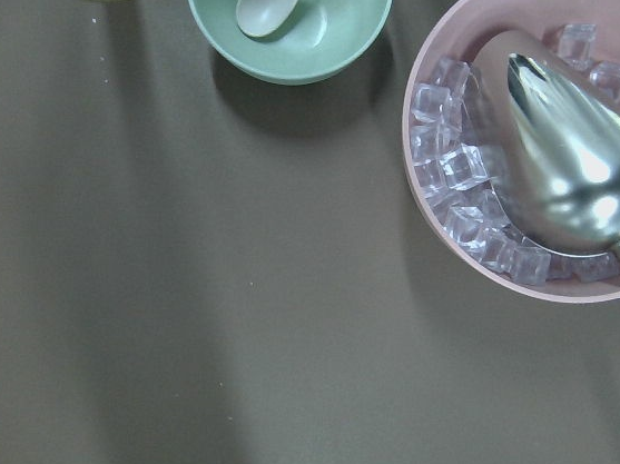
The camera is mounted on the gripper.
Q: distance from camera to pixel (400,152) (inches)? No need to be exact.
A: 15 in.
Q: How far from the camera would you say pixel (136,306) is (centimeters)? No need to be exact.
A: 37 cm.
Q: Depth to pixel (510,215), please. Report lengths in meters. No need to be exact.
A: 0.32 m.
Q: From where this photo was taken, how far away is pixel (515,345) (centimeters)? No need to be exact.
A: 38 cm.
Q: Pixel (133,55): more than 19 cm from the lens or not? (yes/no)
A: Yes.
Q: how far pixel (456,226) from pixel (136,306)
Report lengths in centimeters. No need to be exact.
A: 23 cm.
